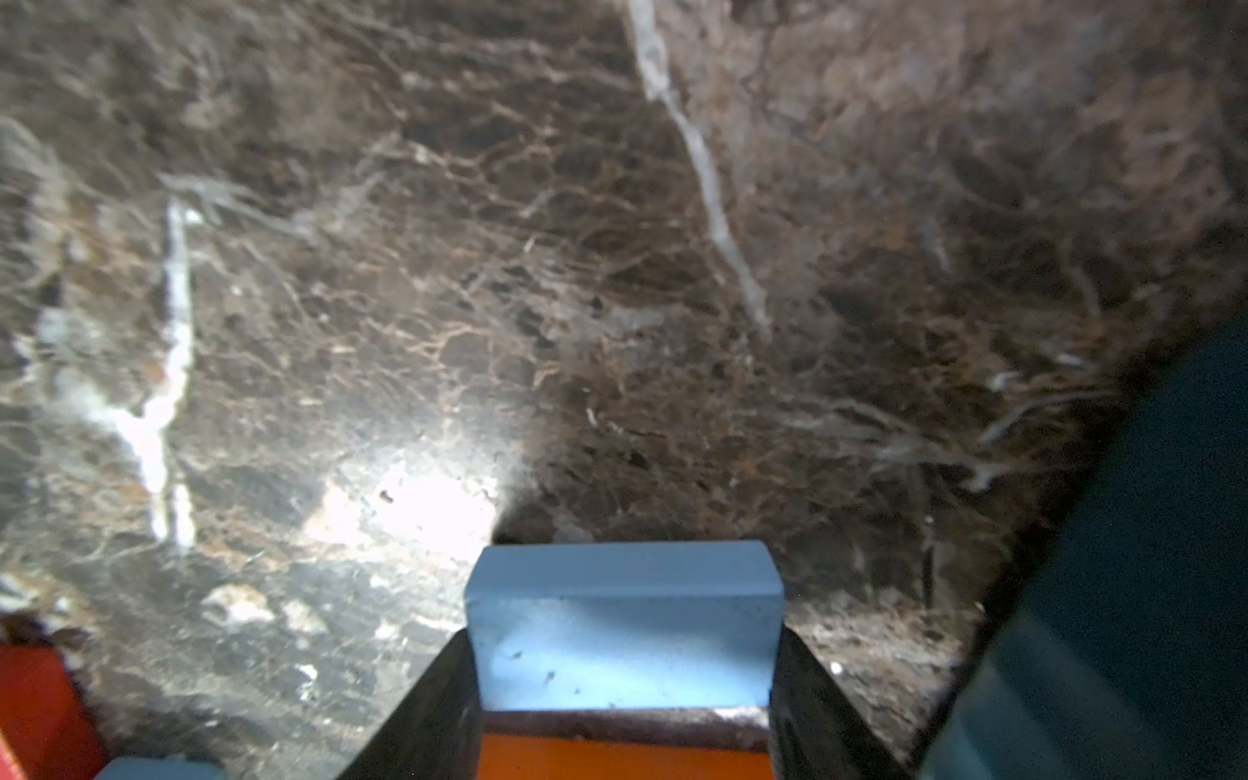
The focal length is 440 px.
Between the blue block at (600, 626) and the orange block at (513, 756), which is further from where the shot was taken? the orange block
